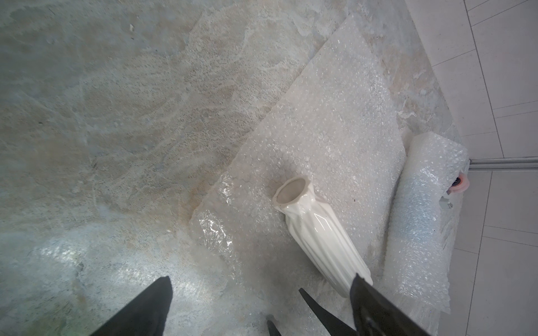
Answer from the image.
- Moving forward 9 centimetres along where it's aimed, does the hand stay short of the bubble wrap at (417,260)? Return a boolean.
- True
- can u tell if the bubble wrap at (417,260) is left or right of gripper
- Right.
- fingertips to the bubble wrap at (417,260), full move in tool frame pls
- Right 28.2 centimetres, down 20.4 centimetres, forward 17.5 centimetres.
